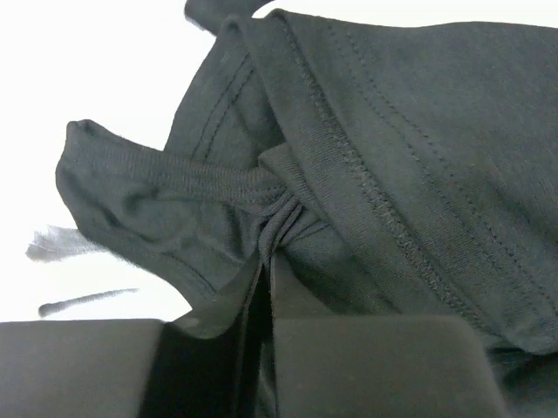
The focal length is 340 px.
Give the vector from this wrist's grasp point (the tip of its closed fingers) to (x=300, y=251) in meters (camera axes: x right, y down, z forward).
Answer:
(0.012, -0.005, -0.020)

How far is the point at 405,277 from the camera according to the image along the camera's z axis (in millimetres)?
112

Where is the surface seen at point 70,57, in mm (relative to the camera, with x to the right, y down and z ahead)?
(-113, -83, 182)

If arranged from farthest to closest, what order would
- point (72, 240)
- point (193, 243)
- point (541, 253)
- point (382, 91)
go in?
1. point (72, 240)
2. point (193, 243)
3. point (382, 91)
4. point (541, 253)

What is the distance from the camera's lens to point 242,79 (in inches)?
5.50

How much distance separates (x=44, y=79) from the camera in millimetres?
185

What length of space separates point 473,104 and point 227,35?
0.330 ft

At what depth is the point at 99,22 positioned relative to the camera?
6.95 inches

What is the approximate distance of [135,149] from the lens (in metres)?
0.148

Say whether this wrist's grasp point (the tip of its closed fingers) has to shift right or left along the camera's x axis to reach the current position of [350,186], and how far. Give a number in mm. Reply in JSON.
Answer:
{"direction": "right", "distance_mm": 29}

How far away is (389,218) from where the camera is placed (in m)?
0.111

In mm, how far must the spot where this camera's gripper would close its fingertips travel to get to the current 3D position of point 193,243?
34

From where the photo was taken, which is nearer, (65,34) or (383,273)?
(383,273)

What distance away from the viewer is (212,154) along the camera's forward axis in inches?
5.65

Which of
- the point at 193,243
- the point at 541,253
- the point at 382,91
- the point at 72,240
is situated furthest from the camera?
the point at 72,240

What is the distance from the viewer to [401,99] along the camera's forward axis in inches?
4.76

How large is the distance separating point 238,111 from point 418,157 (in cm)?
7.3

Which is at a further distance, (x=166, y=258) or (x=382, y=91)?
(x=166, y=258)

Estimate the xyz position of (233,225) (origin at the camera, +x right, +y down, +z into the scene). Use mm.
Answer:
(-20, 5, 143)

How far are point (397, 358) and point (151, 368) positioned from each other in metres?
0.023

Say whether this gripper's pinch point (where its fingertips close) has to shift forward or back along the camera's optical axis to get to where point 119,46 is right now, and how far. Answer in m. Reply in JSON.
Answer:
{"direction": "forward", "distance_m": 0.031}

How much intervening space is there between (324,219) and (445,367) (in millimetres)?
93

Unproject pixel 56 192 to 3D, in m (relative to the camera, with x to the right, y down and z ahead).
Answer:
(-0.121, -0.010, 0.183)

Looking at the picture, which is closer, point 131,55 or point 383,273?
point 383,273

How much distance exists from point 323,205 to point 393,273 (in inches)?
1.28

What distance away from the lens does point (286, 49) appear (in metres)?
0.133

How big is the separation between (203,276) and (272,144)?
6.4 cm
